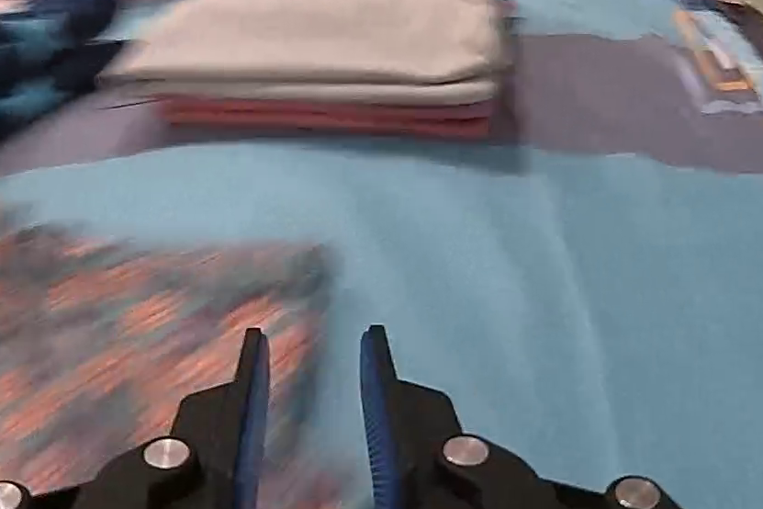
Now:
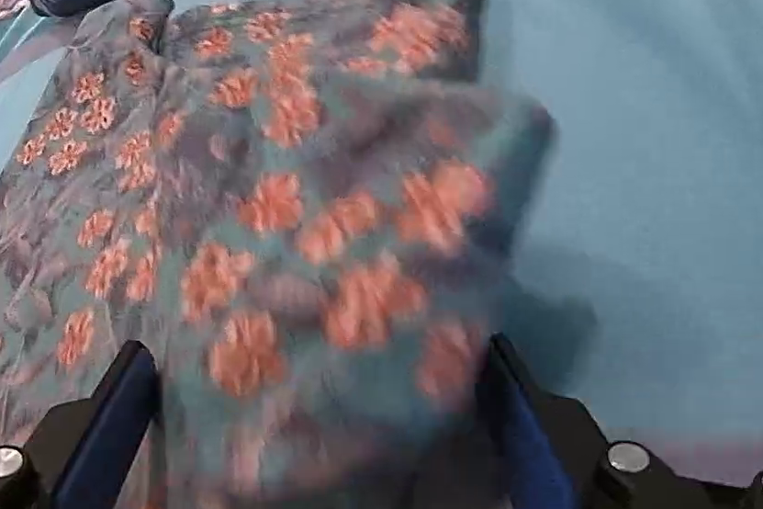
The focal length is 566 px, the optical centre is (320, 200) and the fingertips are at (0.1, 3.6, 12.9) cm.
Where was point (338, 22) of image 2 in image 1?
[193, 299]
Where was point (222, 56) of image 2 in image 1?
[86, 308]
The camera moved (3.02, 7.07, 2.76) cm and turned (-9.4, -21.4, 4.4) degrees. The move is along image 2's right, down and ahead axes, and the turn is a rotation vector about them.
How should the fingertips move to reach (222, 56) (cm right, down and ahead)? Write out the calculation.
In image 1: (86, 308)
Lens distortion: too large to triangulate
Depth ≈ 21.5 cm
Right of the camera ≈ -3.8 cm
Down from the camera ≈ -5.7 cm
Offset = (right, down, depth) - fingertips = (-3.8, -5.7, 21.5) - (0.1, 3.6, 12.9) = (-3.9, -9.3, 8.6) cm
If I closed now, would that point be between the fingertips? no
